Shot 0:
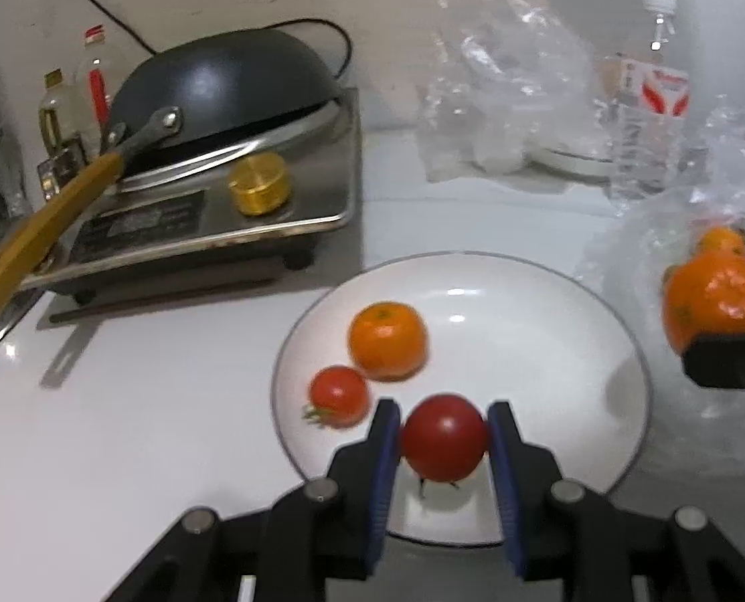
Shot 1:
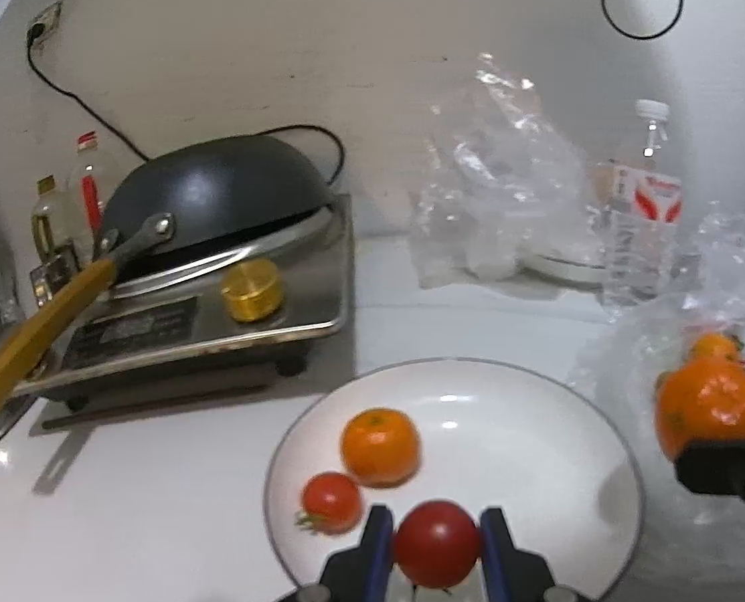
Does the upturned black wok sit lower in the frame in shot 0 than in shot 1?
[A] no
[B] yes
[A] no
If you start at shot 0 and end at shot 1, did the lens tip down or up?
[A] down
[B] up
[B] up
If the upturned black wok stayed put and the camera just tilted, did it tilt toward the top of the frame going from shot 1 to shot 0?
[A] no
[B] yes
[A] no
